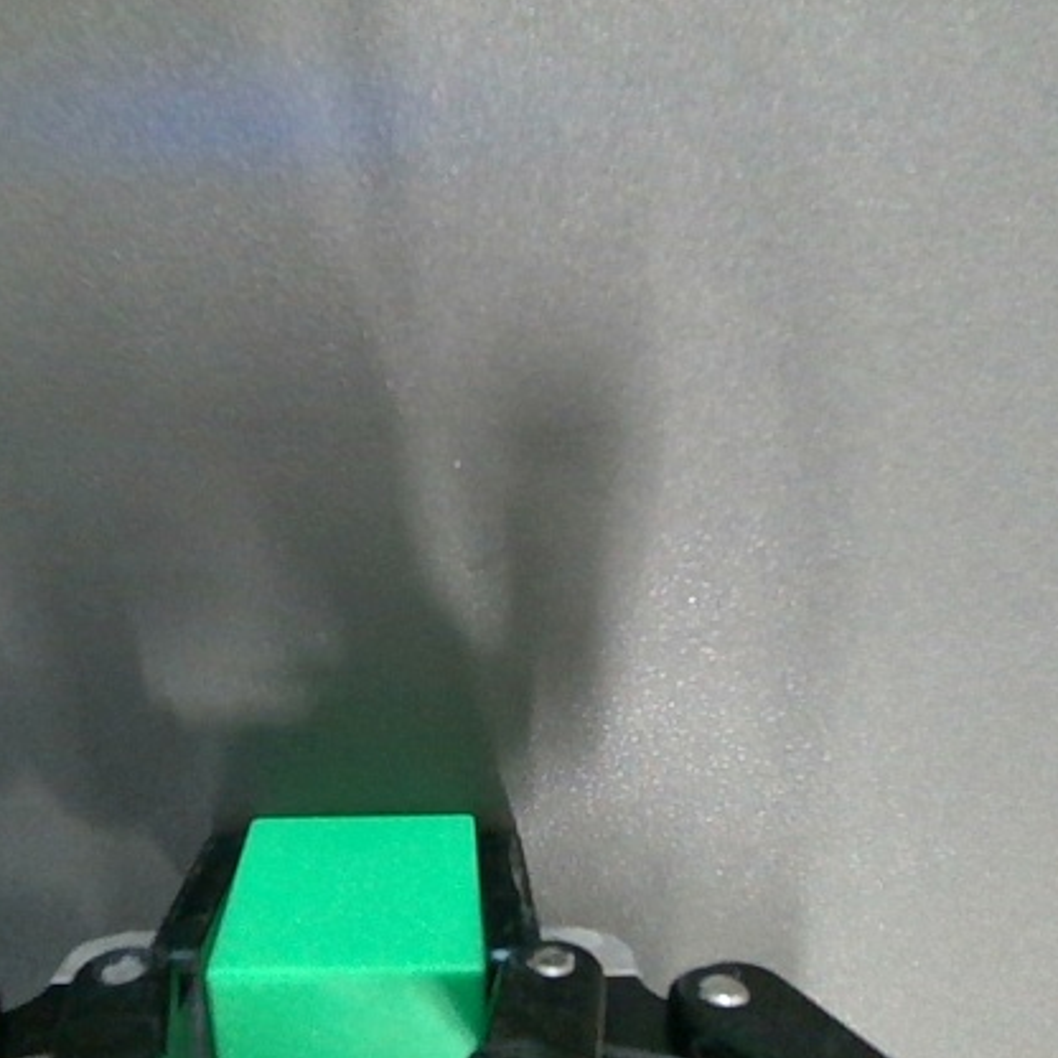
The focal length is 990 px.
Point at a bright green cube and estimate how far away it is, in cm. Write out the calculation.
Pixel: (349, 962)
Edge pixels: (209, 988), (484, 988)
Span in the image = 484 - 209 = 275 px
Real span ≈ 3.3 cm
Distance = focal length × real span / span in the image = 990 × 3.3 / 275 = 11.9 cm
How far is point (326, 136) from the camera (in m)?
0.118
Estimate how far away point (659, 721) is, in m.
0.145
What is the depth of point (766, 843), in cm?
15.2
